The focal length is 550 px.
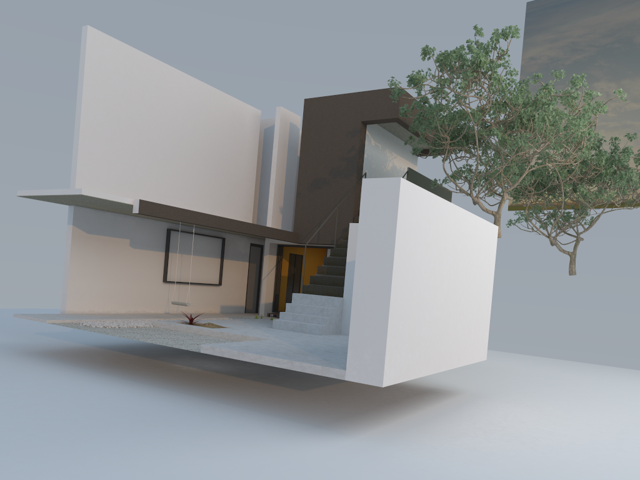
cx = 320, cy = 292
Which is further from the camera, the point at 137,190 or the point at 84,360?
the point at 137,190

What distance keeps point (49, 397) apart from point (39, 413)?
829 millimetres

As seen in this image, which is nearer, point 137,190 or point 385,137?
point 137,190

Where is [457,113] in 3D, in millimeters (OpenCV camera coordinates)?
(2705, -3523, 10878)

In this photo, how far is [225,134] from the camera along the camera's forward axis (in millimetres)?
14615

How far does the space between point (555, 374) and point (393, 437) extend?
8.49 metres

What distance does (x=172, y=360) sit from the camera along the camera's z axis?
10771 millimetres

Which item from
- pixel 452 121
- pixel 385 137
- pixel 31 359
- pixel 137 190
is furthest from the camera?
pixel 385 137

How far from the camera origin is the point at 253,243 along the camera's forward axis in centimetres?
1596

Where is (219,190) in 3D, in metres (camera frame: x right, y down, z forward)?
(-2.65, -2.68, 14.59)

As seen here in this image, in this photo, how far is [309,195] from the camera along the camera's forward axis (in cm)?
1422

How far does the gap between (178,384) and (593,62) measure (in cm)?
2111

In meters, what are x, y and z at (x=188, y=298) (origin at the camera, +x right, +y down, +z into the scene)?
(-3.33, 0.16, 13.95)

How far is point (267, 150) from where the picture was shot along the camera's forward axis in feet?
53.9

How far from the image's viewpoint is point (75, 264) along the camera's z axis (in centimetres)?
1123

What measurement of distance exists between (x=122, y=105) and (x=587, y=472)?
1102 centimetres

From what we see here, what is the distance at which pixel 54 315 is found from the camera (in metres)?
10.6

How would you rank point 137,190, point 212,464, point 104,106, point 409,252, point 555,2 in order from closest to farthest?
point 212,464
point 409,252
point 104,106
point 137,190
point 555,2

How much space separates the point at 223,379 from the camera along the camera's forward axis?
928cm

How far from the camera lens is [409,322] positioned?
6.69m

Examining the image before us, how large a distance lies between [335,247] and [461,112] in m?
4.03

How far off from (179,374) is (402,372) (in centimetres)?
435

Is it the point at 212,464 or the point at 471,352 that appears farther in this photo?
the point at 471,352
